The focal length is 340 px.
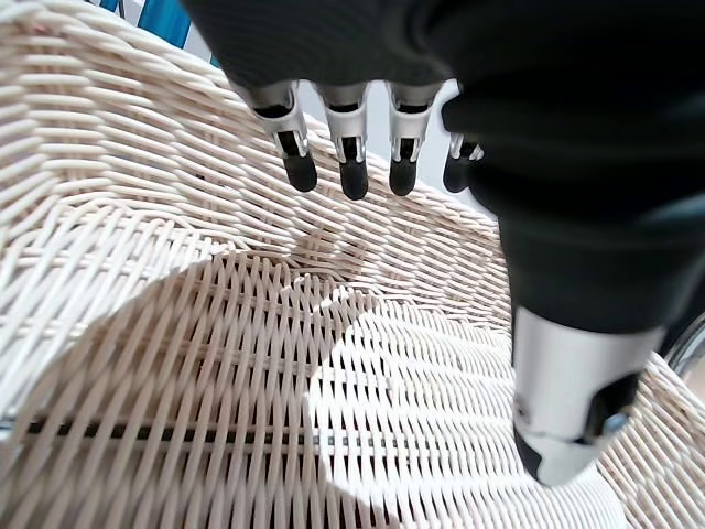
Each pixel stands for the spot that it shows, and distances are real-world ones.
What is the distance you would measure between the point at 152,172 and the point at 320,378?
0.371 ft

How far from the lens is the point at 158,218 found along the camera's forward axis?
15.1 cm

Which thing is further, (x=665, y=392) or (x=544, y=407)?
(x=665, y=392)

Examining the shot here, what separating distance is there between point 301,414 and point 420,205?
0.128 m

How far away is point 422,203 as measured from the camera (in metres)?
0.195

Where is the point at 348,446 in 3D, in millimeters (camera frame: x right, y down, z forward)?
(-4, 60, 127)

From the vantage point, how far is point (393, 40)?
0.063 m

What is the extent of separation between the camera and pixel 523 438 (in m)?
0.076

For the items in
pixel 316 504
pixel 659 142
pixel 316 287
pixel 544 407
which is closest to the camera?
pixel 659 142

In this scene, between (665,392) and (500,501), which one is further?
(665,392)

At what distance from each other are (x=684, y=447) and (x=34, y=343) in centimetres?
29.7

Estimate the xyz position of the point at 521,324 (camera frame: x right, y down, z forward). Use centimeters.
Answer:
(3.0, 0.8, 6.4)

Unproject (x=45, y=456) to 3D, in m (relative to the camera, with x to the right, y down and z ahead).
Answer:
(-0.075, 0.041, 0.082)

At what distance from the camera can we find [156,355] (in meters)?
0.113

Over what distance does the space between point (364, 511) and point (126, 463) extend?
72 mm

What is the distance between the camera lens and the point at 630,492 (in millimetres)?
196

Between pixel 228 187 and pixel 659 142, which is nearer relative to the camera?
pixel 659 142

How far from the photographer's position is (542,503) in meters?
0.160

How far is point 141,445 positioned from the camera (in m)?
0.093

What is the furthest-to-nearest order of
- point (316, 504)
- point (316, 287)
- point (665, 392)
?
point (665, 392) > point (316, 287) > point (316, 504)

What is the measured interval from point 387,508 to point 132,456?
82mm

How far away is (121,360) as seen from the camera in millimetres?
106
